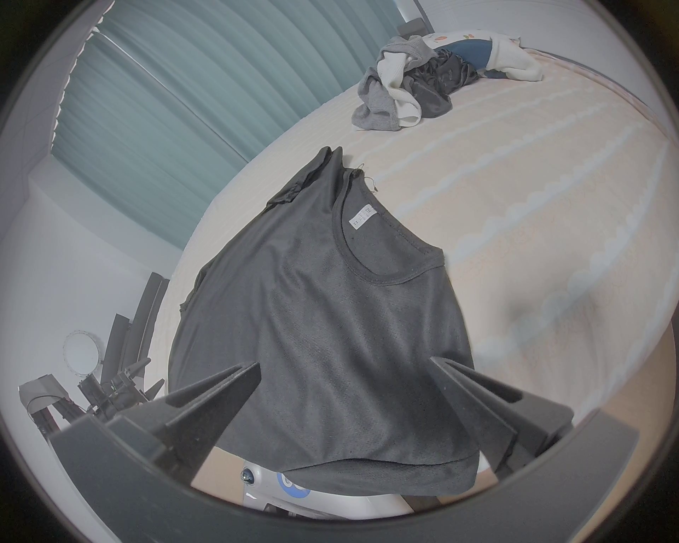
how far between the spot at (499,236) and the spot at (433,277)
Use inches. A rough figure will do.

3 inches

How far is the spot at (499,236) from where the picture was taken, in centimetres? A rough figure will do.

It's 12 centimetres away.

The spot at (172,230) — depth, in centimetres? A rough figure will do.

Close to 172 centimetres.

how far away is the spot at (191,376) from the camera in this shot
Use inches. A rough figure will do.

About 10 inches from the camera.

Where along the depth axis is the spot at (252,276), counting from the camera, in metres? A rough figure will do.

It's 0.27 metres away.

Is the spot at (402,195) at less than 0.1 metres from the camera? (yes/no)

No

